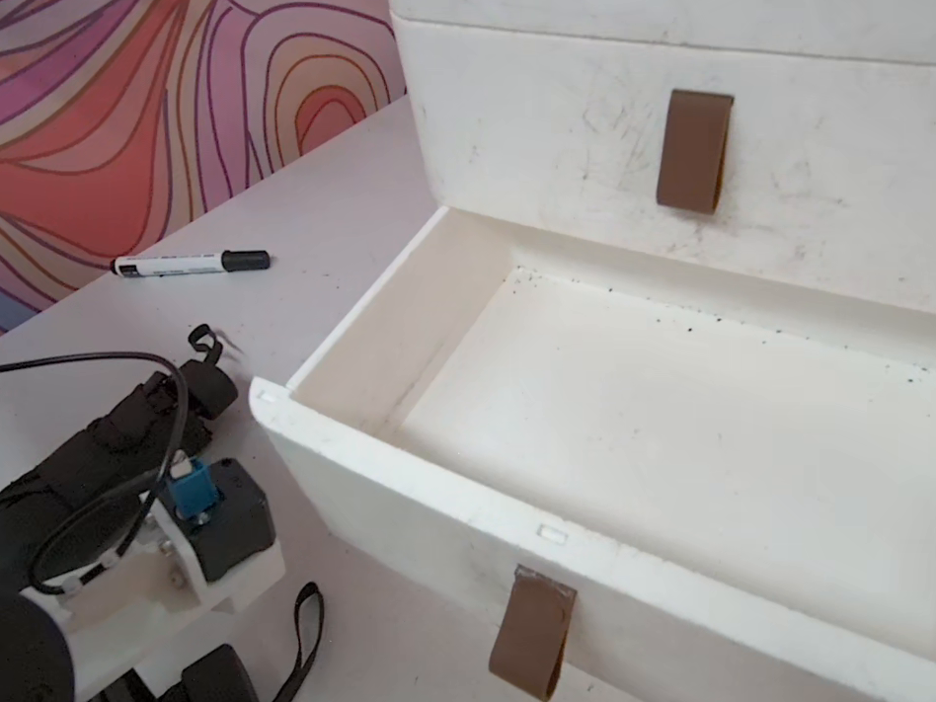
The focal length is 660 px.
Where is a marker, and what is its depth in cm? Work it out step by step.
Location: (238, 260)
Opposite edges: (112, 268), (270, 259)
Size in pixels = √((270 - 112)² + (268 - 259)²) = 158 px
True size ≈ 14.1 cm
Distance = focal length · true size / size in pixels = 660 · 14.1 / 158 = 58.9 cm
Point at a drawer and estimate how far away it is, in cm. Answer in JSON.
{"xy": [758, 457], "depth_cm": 28.3}
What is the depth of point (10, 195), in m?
0.581
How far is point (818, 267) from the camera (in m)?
0.235
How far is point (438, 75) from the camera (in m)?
0.266
